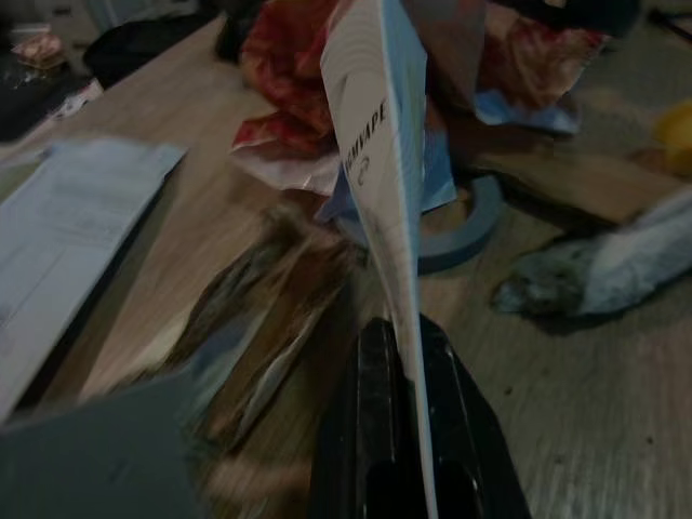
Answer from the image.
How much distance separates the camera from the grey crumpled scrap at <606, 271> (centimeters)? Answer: Measured from the camera, the grey crumpled scrap at <606, 271> is 13.6 centimeters away.
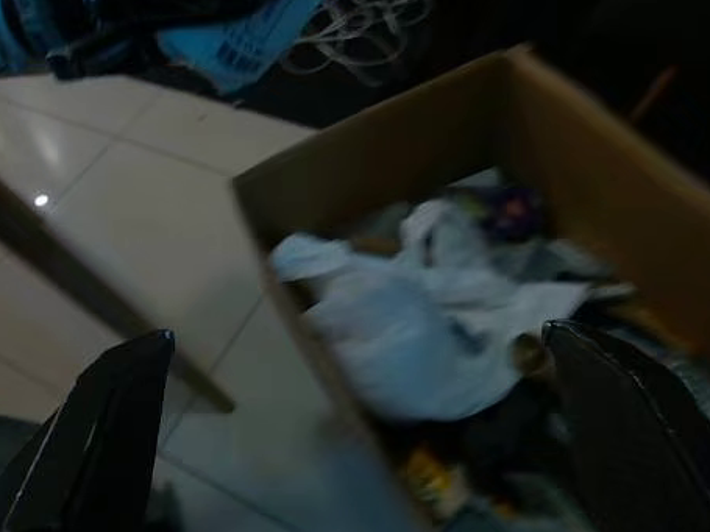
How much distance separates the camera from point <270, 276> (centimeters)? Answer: Measured from the camera, point <270, 276> is 52.4 centimeters away.
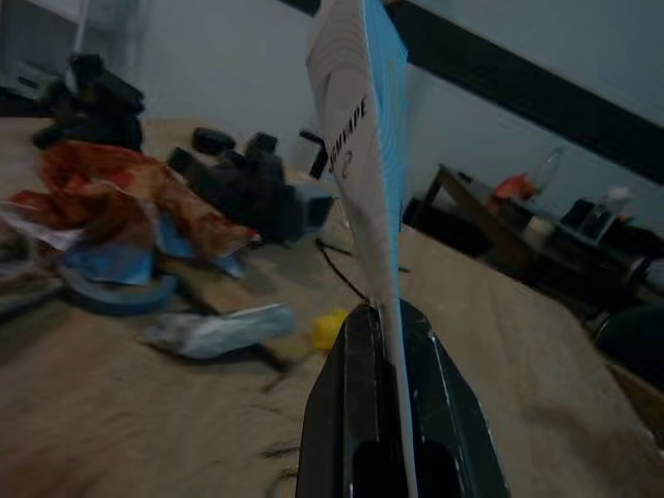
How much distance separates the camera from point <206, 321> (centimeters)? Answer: Measured from the camera, point <206, 321> is 23.1 centimeters away.
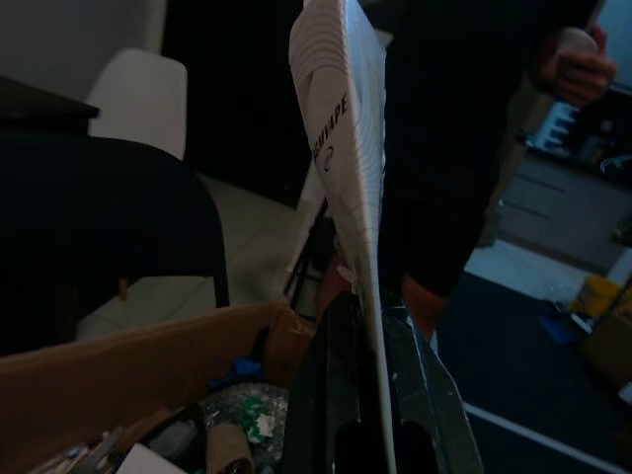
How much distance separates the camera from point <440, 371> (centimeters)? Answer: Measured from the camera, point <440, 371> is 7.2 centimeters away.
